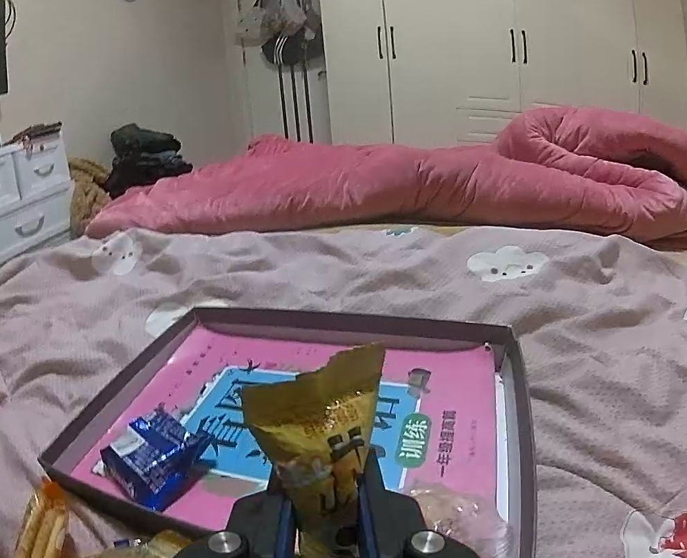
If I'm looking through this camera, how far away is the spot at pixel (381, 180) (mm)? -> 755
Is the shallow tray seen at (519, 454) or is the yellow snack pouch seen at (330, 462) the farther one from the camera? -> shallow tray
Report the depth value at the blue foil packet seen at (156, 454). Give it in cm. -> 22.9
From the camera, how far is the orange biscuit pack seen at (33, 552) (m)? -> 0.139
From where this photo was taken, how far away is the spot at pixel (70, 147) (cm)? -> 180.1
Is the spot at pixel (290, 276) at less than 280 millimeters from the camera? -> No
